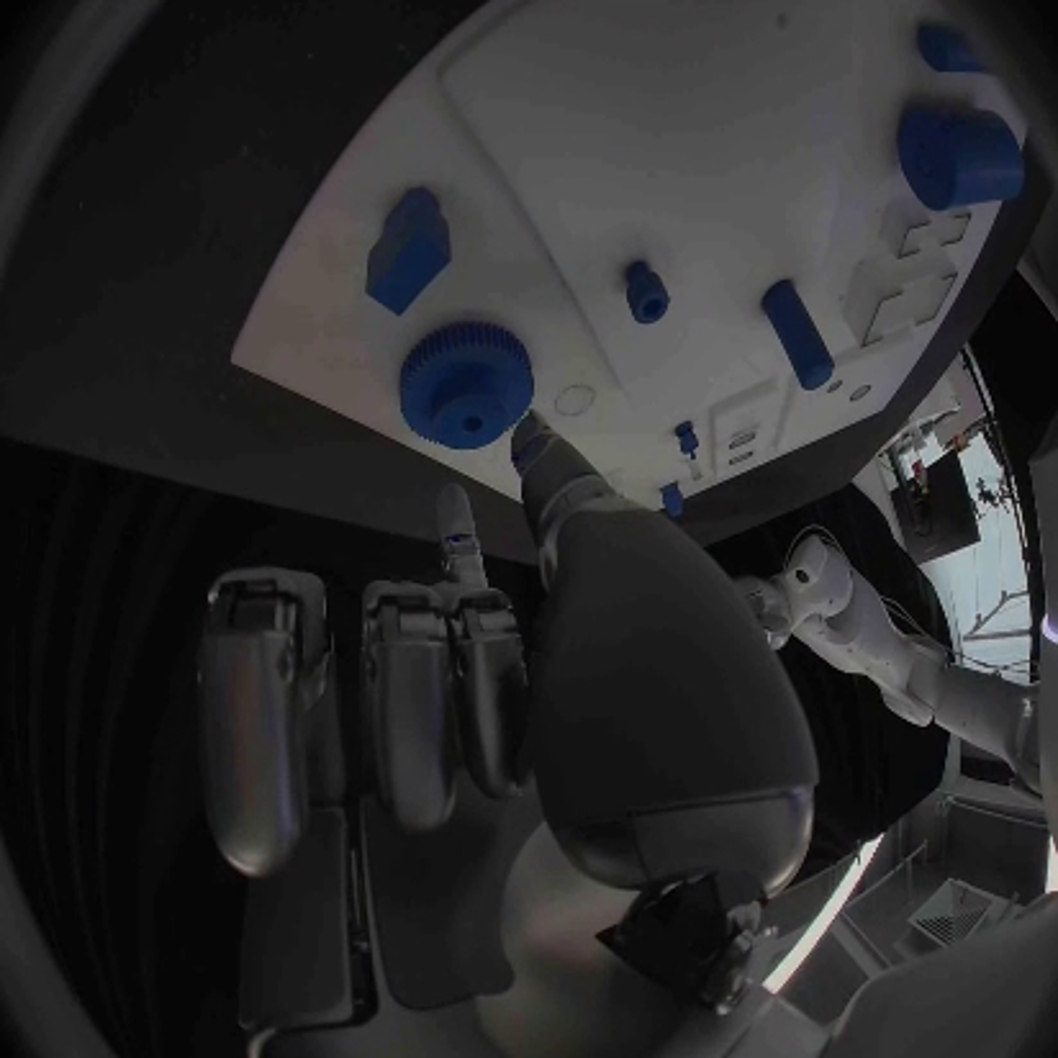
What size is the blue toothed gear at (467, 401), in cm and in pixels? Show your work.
Real size ≈ 4.9 cm
Edges: (467, 324), (467, 448)
Apparent size = 448 - 324 = 124 px
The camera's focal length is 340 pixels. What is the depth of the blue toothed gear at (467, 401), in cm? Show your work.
Depth = focal length * real size / apparent size = 340 * 4.9 / 124 = 13.4 cm
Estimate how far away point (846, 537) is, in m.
1.08
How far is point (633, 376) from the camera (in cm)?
15.6
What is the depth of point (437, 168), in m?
0.07
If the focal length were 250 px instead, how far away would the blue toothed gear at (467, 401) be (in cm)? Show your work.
Depth = focal length * real size / apparent size = 250 * 4.9 / 124 = 9.9 cm
